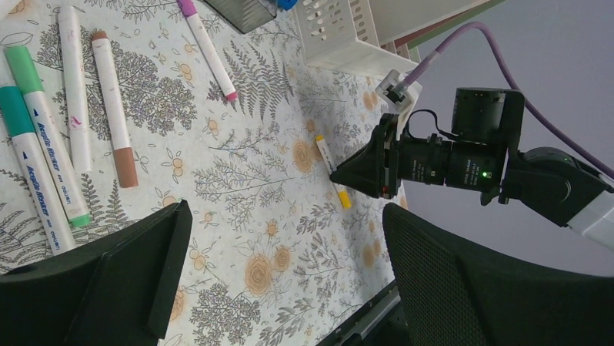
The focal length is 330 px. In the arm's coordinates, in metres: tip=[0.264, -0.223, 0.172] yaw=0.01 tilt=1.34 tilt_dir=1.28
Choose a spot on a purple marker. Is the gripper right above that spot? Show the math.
Purple marker: pixel (188, 11)
Going straight down, the gripper lands at: (116, 233)
Offset right in the image ≈ 0.029 m
Offset up in the image ≈ 0.222 m
Image right, in the arm's axes = (cos(yaw), sin(yaw)) = (cos(0.01), sin(0.01)) = (1.000, 0.010)
Image up, in the arm's axes = (-sin(yaw), cos(yaw)) = (-0.010, 1.000)
Move = offset right × image right + offset up × image up = 0.029 × (1.000, 0.010) + 0.222 × (-0.010, 1.000) = (0.027, 0.222) m
Goal = tip + move = (0.264, -0.223) + (0.027, 0.222) = (0.291, -0.001) m
Distance to move = √(0.027² + 0.222²) = 0.224 m
Lined up (within 0.02 m)? 0.224 ≥ 0.02, so no
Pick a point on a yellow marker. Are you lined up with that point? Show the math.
Yellow marker: pixel (327, 157)
Going straight down, the gripper lands at: (116, 233)
Offset right in the image ≈ 0.291 m
Offset up in the image ≈ 0.140 m
Image right, in the arm's axes = (cos(yaw), sin(yaw)) = (cos(0.01), sin(0.01)) = (1.000, 0.010)
Image up, in the arm's axes = (-sin(yaw), cos(yaw)) = (-0.010, 1.000)
Move = offset right × image right + offset up × image up = 0.291 × (1.000, 0.010) + 0.140 × (-0.010, 1.000) = (0.290, 0.143) m
Goal = tip + move = (0.264, -0.223) + (0.290, 0.143) = (0.554, -0.080) m
Distance to move = √(0.290² + 0.143²) = 0.323 m
Lined up (within 0.02 m)? 0.323 ≥ 0.02, so no
